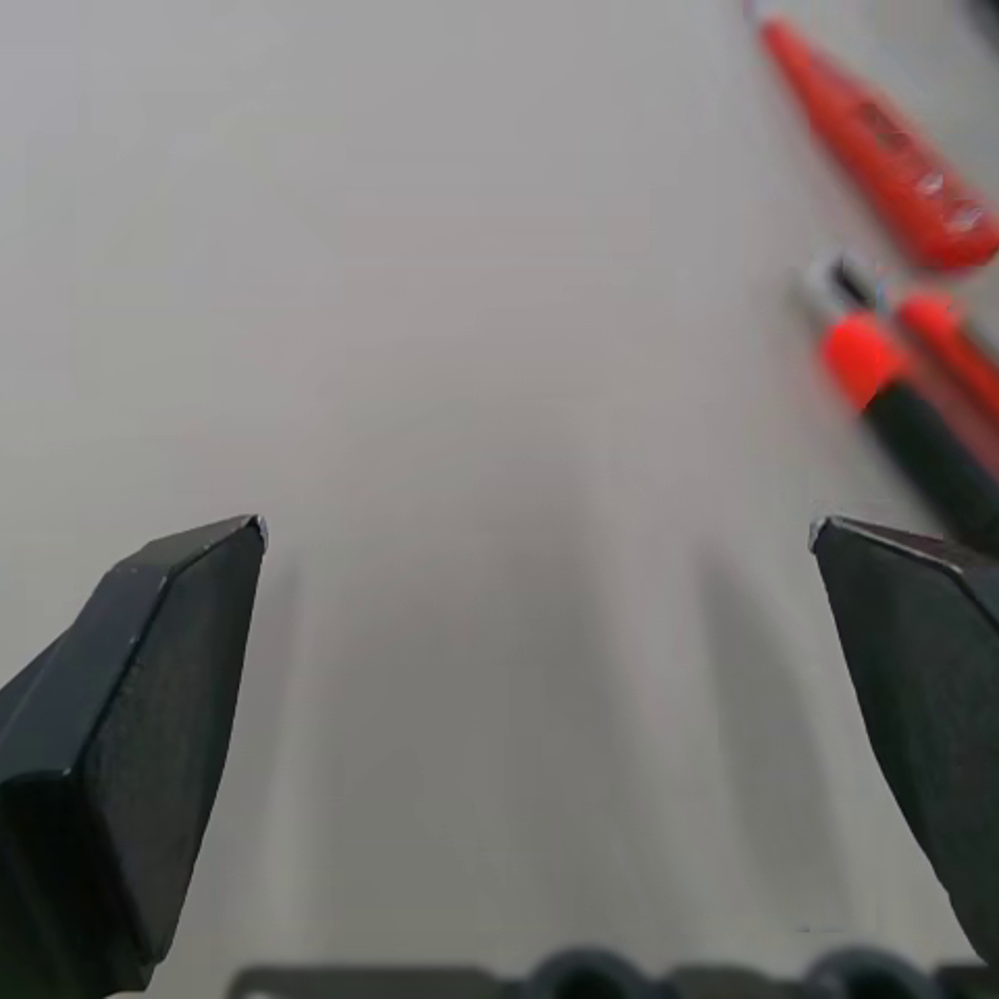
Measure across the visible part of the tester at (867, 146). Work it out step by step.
True span ≈ 1.9 cm
Opposite edges: (845, 169), (900, 115)
Span in pixels = √((900 - 845)² + (169 - 115)²) = 77 px
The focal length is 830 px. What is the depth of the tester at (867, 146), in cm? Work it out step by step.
Depth = focal length · true span / span in pixels = 830 · 1.9 / 77 = 20.5 cm
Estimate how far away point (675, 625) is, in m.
0.14
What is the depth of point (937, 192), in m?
0.19
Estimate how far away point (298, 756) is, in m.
0.12
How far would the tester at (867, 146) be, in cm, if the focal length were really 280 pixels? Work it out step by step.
Depth = focal length · true span / span in pixels = 280 · 1.9 / 77 = 6.9 cm
